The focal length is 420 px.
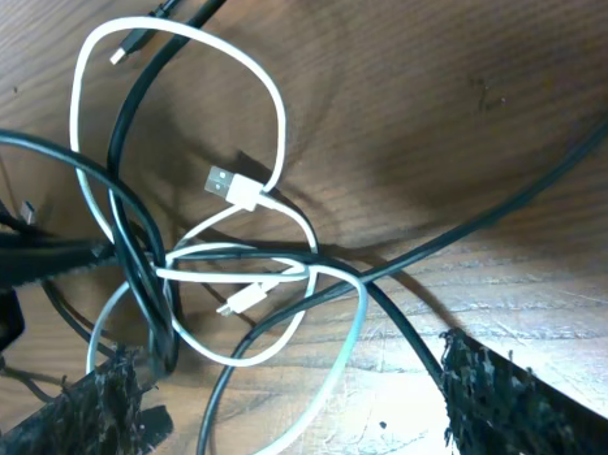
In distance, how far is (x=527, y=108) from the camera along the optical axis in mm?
149

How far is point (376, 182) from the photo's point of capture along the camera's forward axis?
0.573ft

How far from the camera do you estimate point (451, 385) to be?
0.283 feet

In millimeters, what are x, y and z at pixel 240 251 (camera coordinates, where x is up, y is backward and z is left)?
(-11, -198, 30)

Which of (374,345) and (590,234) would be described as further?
(374,345)

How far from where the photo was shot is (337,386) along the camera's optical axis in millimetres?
183

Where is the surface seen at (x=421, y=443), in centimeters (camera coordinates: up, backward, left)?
(-8.4, -16.6, -4.5)

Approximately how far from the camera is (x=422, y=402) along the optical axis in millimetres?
166

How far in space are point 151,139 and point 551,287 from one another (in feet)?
0.671

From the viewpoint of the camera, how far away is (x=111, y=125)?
251 millimetres

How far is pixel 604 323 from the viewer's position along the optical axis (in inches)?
5.48

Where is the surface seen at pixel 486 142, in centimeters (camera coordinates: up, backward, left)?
(3.1, -15.5, -6.5)

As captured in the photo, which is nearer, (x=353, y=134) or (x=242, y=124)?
(x=353, y=134)

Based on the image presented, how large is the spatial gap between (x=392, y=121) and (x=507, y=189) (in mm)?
50

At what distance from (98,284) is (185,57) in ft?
0.485

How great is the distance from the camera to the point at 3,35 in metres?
0.313

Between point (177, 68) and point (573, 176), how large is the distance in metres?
0.190

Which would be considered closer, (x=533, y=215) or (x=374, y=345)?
(x=533, y=215)

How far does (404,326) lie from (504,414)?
0.307 ft

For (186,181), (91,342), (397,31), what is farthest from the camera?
(91,342)

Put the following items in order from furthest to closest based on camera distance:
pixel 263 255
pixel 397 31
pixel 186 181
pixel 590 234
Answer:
pixel 186 181
pixel 263 255
pixel 397 31
pixel 590 234

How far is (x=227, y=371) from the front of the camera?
20.5cm

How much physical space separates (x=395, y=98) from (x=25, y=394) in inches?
12.99
